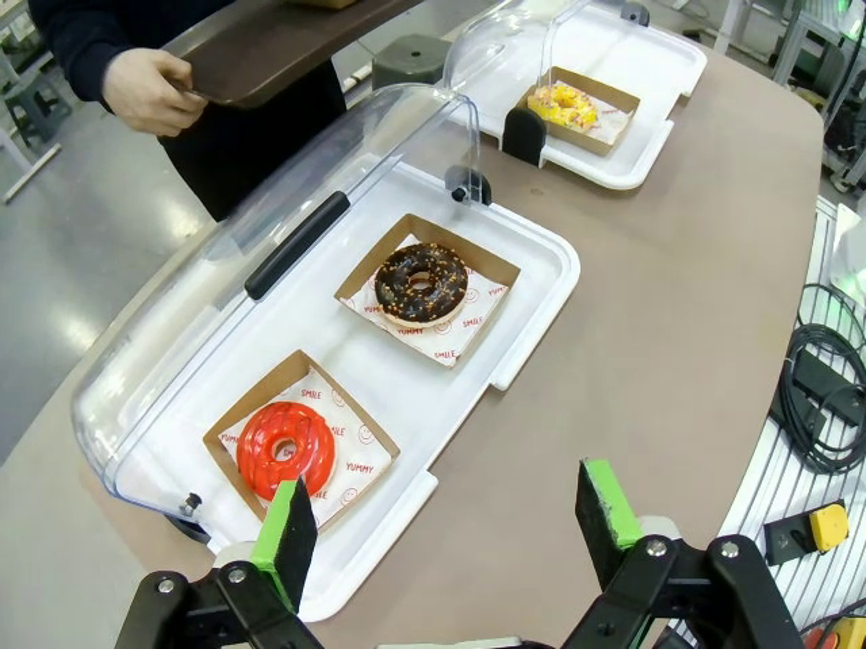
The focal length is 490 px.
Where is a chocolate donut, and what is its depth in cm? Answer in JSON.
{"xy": [428, 264], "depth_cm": 49.2}
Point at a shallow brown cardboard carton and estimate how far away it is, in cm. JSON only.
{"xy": [479, 260], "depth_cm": 50.8}
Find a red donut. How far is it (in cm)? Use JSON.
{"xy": [280, 422], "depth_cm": 42.2}
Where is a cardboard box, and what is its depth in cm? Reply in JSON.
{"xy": [620, 100], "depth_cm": 61.5}
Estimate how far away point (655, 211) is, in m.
0.550
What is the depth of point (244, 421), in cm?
44.1
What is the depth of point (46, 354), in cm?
157.0
